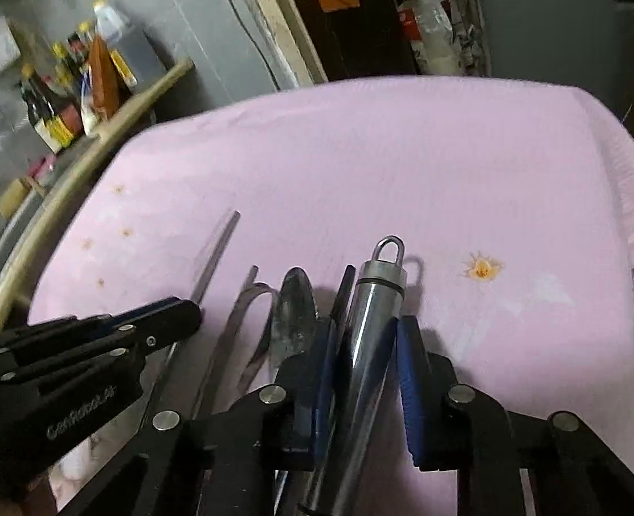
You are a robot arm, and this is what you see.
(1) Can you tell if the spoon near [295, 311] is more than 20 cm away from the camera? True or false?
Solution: False
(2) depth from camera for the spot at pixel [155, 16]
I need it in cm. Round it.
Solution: 55 cm
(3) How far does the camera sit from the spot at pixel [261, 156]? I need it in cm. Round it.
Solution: 23 cm
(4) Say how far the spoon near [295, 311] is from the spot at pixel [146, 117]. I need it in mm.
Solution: 678 mm
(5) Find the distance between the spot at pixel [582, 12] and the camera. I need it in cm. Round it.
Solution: 50 cm
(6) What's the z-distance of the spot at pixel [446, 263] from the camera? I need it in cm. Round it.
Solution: 14 cm
